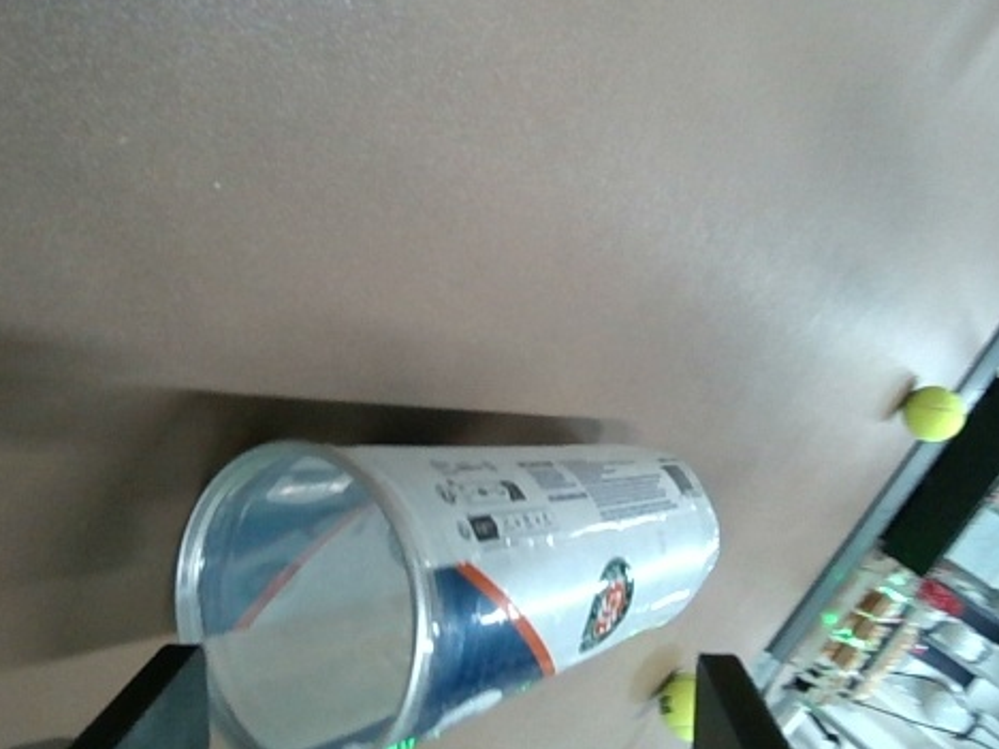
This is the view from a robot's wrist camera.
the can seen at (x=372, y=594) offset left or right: left: 23 mm
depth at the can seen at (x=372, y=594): 207 mm
